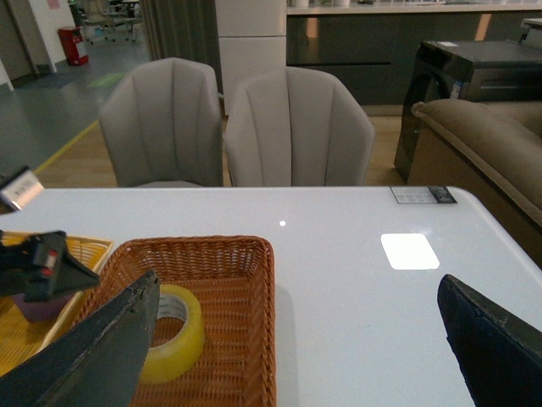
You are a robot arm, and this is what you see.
### Compute the depth of the spot at pixel (x=457, y=358) in camera coordinates. Give it in centimetres.
9.0 cm

### Answer this for the image: the tape at pixel (x=174, y=343) closer to the camera than the spot at pixel (x=388, y=351)?
yes

### 260 cm: is the spot at pixel (x=494, y=170) farther than that from the camera?
no

### With the spot at pixel (x=200, y=373) as zero, what's the depth of the spot at pixel (x=353, y=254)? Give it in centimetres.
21.5 cm

### What's the depth to the spot at pixel (x=453, y=189)? Give it in centimetres.
83.6 cm

### How far from the tape at pixel (x=174, y=343) is the spot at pixel (x=388, y=351)? Give it in centimetres.
28.5 cm

### How far away from the viewer does the spot at pixel (x=196, y=270) sit? Give it in centimetres.
54.2 cm

